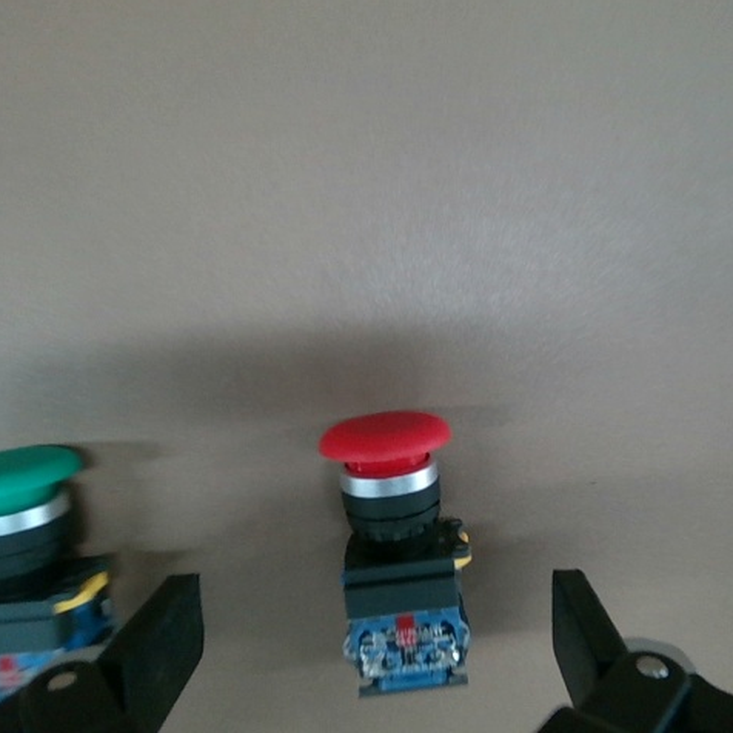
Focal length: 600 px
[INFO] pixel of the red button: (387, 525)
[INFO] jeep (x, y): no jeep in this image
